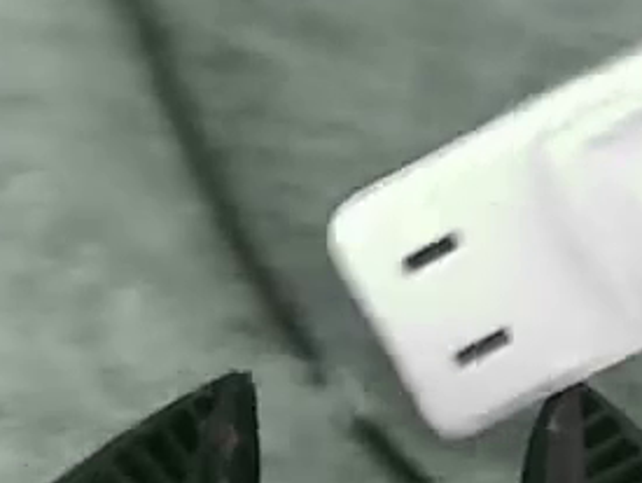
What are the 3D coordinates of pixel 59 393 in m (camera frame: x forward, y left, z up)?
(0.142, 0.035, -0.020)

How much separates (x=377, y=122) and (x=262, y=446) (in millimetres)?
46

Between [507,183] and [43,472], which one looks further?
[43,472]

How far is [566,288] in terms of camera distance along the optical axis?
0.120 meters

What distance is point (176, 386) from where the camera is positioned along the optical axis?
0.464ft

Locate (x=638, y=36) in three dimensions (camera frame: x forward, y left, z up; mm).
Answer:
(131, -40, 26)

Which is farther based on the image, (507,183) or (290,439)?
(290,439)

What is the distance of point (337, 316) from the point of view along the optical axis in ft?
0.456

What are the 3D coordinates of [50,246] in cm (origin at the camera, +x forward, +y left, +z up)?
(13.9, 3.5, -0.1)

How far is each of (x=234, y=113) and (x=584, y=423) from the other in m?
0.058

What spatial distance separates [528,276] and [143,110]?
0.053 m

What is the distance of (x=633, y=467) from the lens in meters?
0.110

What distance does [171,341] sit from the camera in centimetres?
14.0

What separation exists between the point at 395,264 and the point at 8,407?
0.058 metres

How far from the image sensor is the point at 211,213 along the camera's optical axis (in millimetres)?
137

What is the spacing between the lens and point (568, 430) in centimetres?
11.9

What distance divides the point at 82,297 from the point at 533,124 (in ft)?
0.206

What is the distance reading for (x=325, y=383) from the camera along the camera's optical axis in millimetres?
141

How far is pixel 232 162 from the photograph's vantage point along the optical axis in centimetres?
13.6

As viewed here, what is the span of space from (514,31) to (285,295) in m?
0.045
